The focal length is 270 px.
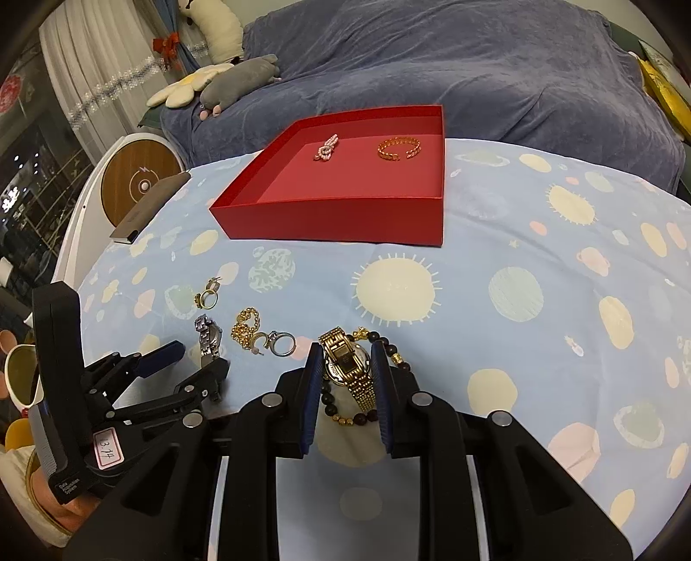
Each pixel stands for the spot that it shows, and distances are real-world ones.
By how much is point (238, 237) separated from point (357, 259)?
15.0 cm

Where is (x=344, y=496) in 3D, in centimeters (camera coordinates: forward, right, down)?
(11.8, -0.1, 12.7)

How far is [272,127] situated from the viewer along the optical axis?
2.722 ft

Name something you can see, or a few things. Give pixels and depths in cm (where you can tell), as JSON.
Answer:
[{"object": "gold watch", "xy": [346, 367], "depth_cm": 12.5}, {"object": "dark bead bracelet", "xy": [346, 417]}]

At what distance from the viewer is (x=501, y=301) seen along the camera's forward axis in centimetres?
17.1

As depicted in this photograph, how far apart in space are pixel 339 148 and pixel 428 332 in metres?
0.315

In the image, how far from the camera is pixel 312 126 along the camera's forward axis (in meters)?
0.386

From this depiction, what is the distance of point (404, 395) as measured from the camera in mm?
82

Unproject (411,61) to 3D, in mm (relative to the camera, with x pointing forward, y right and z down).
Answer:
(732, 249, -830)

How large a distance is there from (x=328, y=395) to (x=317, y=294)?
0.279 feet

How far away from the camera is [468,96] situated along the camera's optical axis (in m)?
0.553

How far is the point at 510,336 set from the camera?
0.154 metres

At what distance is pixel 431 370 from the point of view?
15.6 centimetres

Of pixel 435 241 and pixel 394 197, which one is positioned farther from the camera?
pixel 435 241

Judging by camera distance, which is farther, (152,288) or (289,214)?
(152,288)

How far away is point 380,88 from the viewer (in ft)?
2.108

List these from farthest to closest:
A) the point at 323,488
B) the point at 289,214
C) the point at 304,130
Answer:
the point at 304,130
the point at 289,214
the point at 323,488

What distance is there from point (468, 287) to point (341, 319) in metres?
0.099
